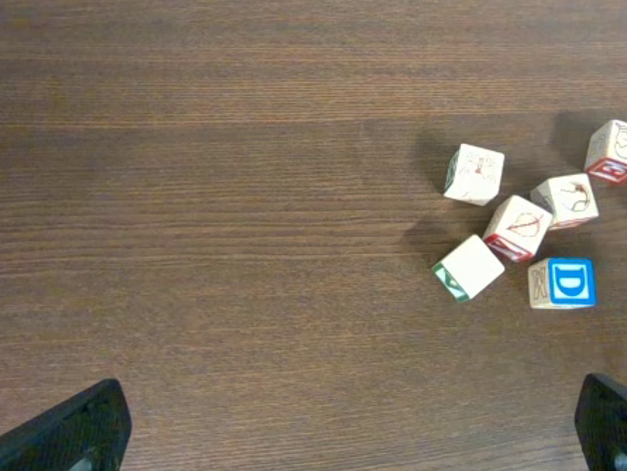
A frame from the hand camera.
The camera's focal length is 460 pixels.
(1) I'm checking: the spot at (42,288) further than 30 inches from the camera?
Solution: no
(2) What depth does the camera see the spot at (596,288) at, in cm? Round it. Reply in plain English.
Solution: The spot at (596,288) is at a depth of 31 centimeters.
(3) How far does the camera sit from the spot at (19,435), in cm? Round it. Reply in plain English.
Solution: Looking through the camera, the spot at (19,435) is about 7 centimeters away.
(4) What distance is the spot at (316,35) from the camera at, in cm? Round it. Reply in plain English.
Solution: The camera sees the spot at (316,35) at a depth of 36 centimeters.
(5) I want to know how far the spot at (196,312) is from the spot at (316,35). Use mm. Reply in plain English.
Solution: The distance of the spot at (196,312) from the spot at (316,35) is about 229 millimeters.
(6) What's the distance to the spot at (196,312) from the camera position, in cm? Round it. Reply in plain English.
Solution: The spot at (196,312) appears at a camera distance of 31 centimeters.
